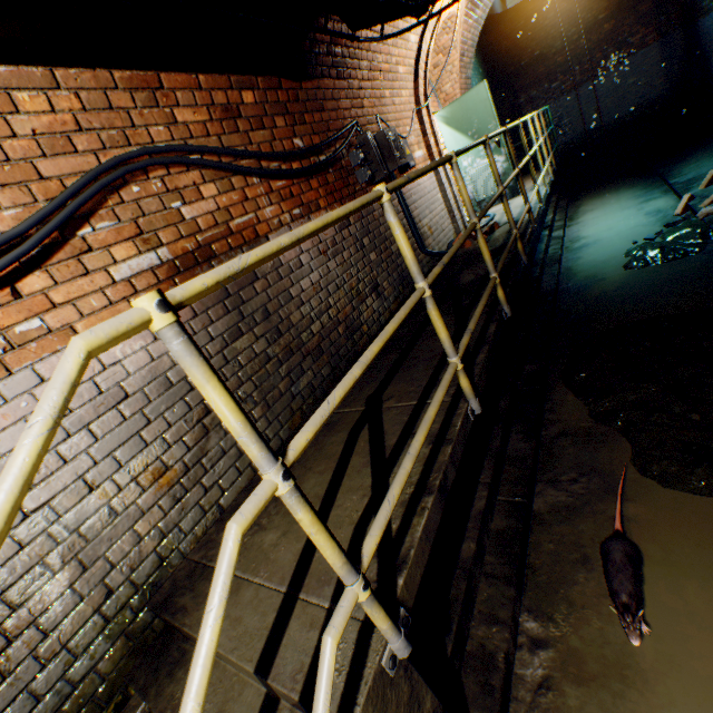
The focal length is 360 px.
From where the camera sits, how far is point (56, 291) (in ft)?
5.79

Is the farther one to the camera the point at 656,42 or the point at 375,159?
the point at 656,42

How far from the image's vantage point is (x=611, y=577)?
162cm

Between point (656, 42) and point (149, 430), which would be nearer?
point (149, 430)

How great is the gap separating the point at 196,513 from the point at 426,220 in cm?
501

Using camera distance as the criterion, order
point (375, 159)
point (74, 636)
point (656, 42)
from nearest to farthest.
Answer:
1. point (74, 636)
2. point (375, 159)
3. point (656, 42)

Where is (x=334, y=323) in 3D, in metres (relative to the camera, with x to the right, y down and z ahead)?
(-0.21, -0.32, 3.42)

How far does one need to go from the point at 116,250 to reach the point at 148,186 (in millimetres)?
484

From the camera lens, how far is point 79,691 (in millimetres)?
1609

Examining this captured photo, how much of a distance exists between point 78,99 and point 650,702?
3859mm

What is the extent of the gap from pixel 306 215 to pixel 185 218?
4.12 ft

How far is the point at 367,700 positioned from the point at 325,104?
178 inches

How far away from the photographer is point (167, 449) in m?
2.07

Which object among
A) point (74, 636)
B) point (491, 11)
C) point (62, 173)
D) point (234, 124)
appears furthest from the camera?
point (491, 11)

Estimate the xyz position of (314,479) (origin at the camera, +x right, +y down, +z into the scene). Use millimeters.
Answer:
(-247, 729, 2111)

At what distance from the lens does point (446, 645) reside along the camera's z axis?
66.7 inches

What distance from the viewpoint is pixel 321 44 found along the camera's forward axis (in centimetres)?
351

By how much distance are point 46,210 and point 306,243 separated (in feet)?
6.29

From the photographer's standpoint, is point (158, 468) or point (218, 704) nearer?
point (218, 704)

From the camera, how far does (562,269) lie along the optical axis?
18.4ft

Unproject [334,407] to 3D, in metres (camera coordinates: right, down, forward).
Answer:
(-0.07, 0.16, 1.14)

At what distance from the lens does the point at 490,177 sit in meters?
7.18

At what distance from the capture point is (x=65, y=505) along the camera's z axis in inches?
66.0
